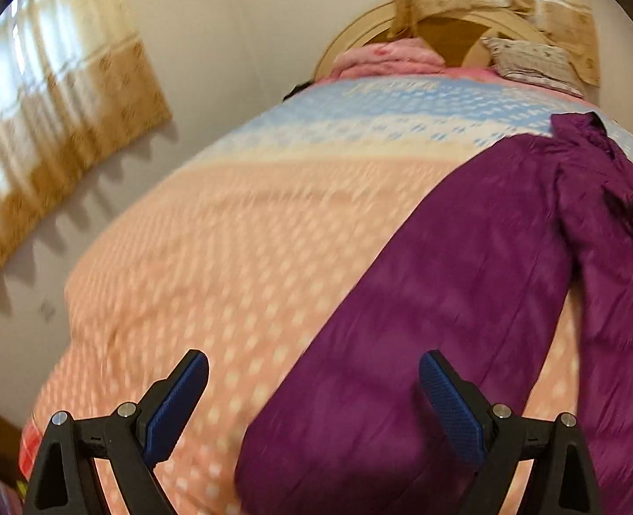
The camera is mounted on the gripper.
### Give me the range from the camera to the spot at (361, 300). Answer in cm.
17.9 cm

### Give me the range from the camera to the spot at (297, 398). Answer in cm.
13.6 cm

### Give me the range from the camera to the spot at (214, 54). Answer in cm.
144.7 cm

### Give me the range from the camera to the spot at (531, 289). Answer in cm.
14.4 cm

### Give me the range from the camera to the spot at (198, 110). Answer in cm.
148.0 cm

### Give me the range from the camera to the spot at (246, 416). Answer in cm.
13.8 cm

